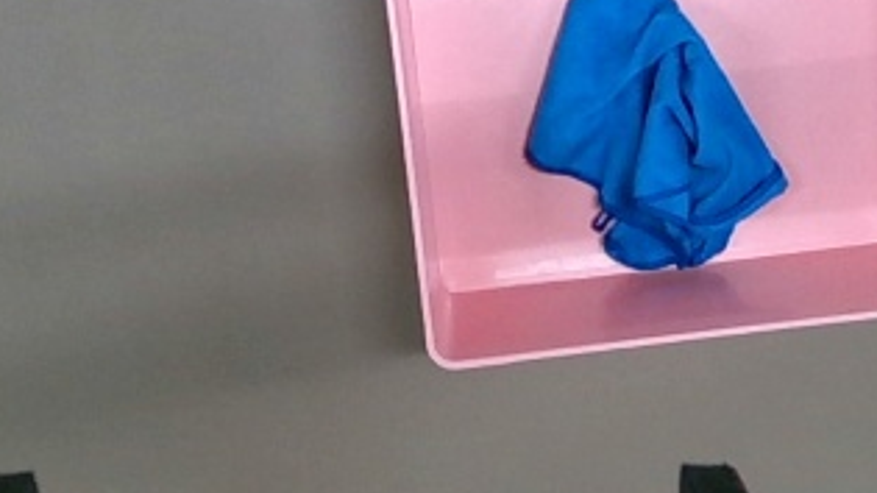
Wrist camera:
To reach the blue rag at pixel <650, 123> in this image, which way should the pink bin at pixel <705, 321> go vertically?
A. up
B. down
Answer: A.
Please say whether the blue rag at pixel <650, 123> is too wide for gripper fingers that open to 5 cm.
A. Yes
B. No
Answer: A.
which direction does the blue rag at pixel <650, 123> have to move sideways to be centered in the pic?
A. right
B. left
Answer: B.
